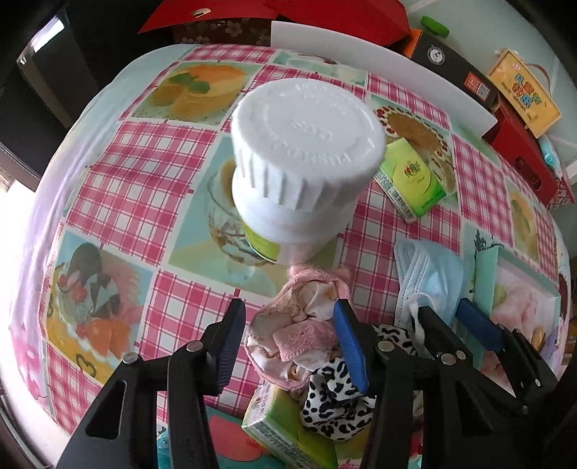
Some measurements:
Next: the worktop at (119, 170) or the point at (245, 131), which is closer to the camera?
The point at (245, 131)
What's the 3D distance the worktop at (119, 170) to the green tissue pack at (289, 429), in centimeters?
22.8 cm
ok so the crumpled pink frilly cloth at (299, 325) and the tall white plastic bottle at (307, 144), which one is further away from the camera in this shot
The crumpled pink frilly cloth
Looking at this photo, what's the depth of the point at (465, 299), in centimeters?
13.3 cm
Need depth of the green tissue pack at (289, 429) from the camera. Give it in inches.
3.2 in
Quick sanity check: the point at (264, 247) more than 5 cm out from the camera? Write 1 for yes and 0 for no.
1
